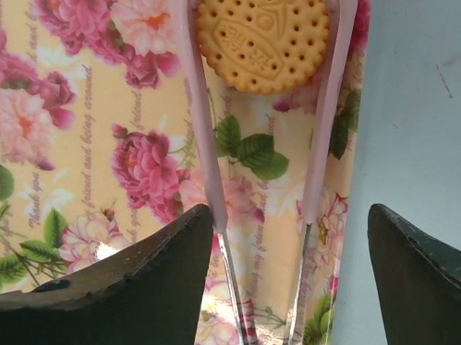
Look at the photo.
> How much left-right adjustment before the fingers are lined up with the floral tray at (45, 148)? Give it in inches. Round it.
4 inches to the left.
> After a 1 inch push forward along its pointing axis, is the end effector still shy of the yellow biscuit?
Yes.
> Is the floral tray beyond where the jaws end up after a 3 inches advance along their pointing direction?
No.
